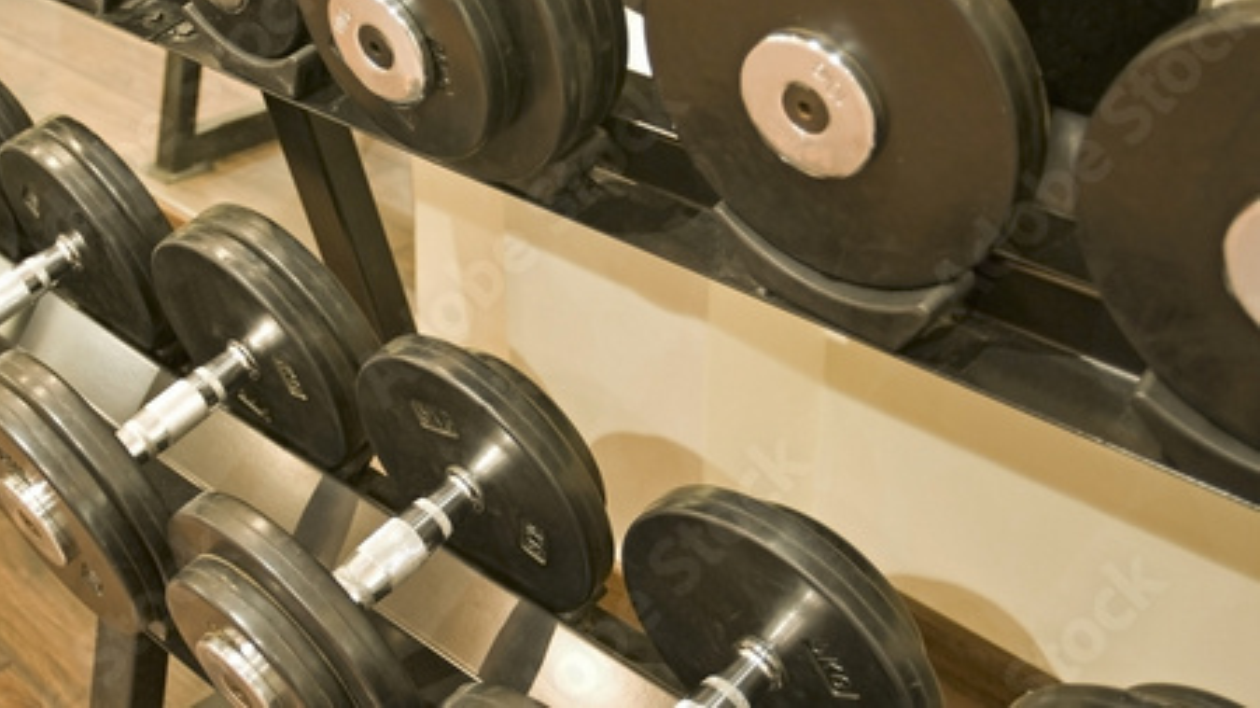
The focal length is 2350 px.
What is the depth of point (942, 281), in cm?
122.2
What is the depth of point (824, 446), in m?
2.033
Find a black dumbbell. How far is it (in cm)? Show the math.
Pixel: (245, 370)
Edge pixels: (21, 527), (334, 281)
Size in the image = sqrt((334 - 21)^2 + (527 - 281)^2) = 398 px
True size: about 27.4 cm
Depth = focal length * true size / size in the image = 2350 * 27.4 / 398 = 161.8 cm
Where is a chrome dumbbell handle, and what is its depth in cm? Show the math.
Pixel: (407, 538)
Edge pixels: (348, 594), (474, 479)
Size in the image = sqrt((474 - 348)^2 + (594 - 479)^2) = 171 px
True size: about 11.0 cm
Depth = focal length * true size / size in the image = 2350 * 11.0 / 171 = 151.2 cm
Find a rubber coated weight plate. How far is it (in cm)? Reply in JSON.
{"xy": [894, 51], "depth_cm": 115.7}
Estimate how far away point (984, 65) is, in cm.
112.9
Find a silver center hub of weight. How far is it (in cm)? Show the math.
Pixel: (810, 104)
Edge pixels: (760, 43), (861, 169)
Size in the image = sqrt((861 - 760)^2 + (169 - 43)^2) = 161 px
True size: about 8.2 cm
Depth = focal length * true size / size in the image = 2350 * 8.2 / 161 = 119.7 cm
